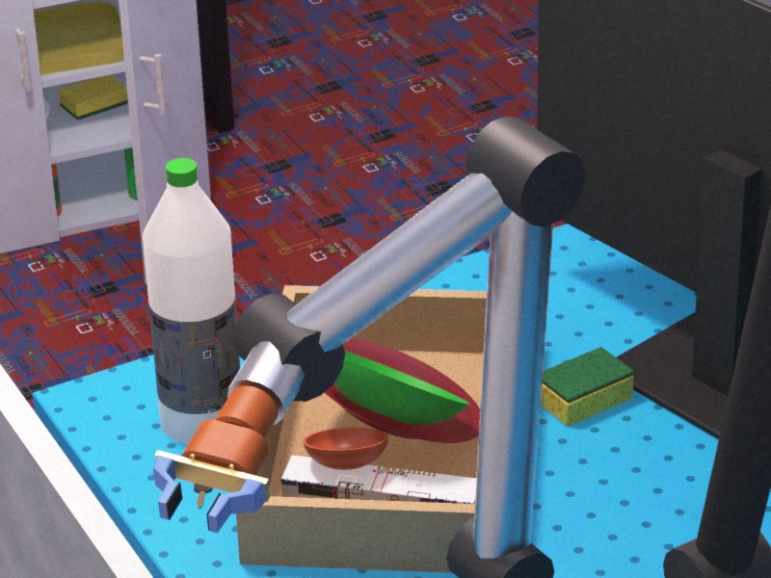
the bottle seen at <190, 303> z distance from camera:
2.46 meters
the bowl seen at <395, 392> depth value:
2.39 meters
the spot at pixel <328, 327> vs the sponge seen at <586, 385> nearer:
the spot at pixel <328, 327>
